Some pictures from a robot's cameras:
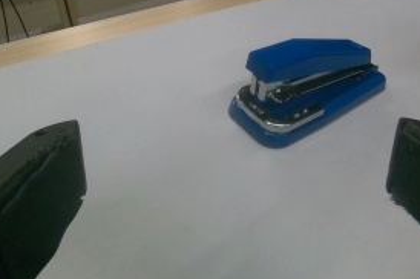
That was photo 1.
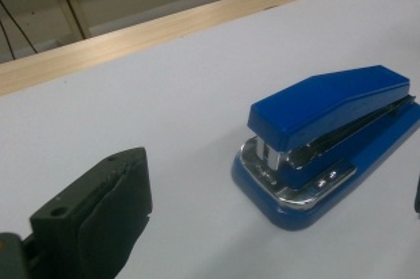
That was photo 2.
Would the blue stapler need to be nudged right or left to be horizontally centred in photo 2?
Left
